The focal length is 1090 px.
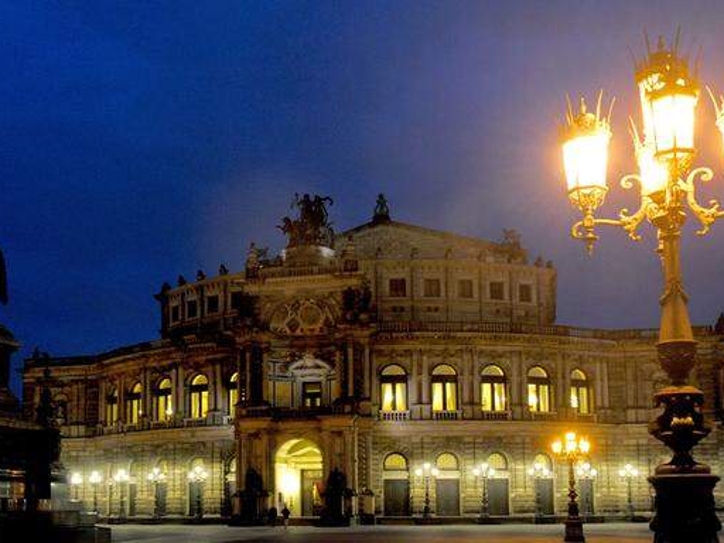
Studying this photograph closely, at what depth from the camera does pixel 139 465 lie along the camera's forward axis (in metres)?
76.0

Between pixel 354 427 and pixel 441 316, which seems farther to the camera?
pixel 441 316

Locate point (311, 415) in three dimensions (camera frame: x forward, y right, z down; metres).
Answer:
(64.82, -2.99, 8.56)

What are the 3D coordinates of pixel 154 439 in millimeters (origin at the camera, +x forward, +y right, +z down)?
(75182, -14378, 11634)

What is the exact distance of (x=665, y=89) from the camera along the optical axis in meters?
14.4

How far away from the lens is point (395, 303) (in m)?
76.8

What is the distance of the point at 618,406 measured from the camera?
2904 inches

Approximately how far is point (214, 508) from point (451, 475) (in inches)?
621

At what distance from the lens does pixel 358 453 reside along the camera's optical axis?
6508 centimetres

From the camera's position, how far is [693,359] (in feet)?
46.0

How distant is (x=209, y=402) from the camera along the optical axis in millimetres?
72676

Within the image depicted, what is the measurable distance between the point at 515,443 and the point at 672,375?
56090mm

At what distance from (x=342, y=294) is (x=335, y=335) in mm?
2569

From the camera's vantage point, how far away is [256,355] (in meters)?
67.3

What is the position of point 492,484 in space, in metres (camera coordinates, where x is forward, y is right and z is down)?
(68.57, 8.20, 13.36)

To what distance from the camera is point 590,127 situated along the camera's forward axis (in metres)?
15.8

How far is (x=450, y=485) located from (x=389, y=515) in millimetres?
4297

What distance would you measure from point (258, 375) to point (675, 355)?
54.3 m

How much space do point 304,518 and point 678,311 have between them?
5355 cm
